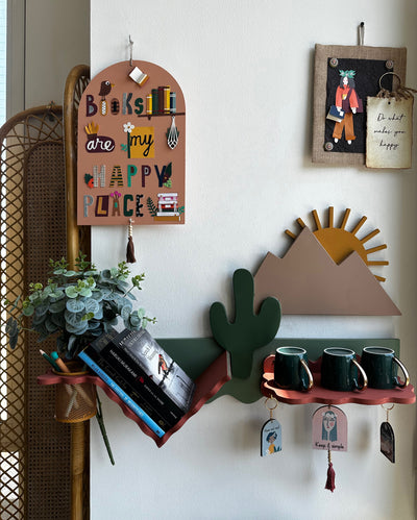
**Do you know how wide the dark green ceramic mug at (383, 368) is? No need to be exact.**
0.1 metres

**Which measures more along its longest side: the illustrated figure on fabric at (346, 106) or the string hanger at (130, 244)?**
The illustrated figure on fabric

**Check the length of the yellow sun ray cutout at (343, 239). No need to be exact.**
0.2 metres

